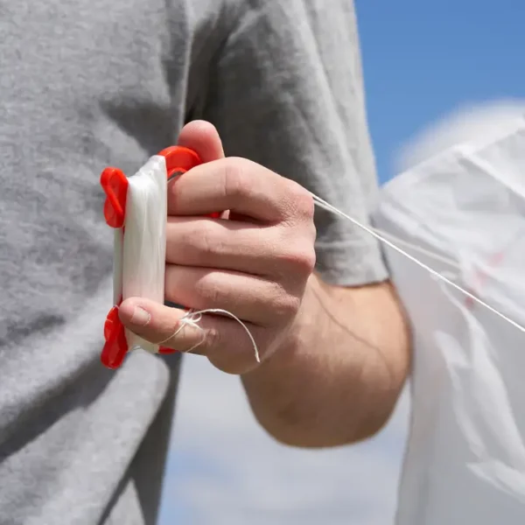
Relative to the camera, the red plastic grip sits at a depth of 40.3 centimeters.
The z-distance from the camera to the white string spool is 40.3 centimeters.
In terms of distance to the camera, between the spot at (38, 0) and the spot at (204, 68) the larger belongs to the spot at (204, 68).
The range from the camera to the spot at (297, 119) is 59.5 centimeters.
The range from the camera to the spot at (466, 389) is 58.4 centimeters.
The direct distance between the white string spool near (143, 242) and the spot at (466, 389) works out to 26.2 centimeters.
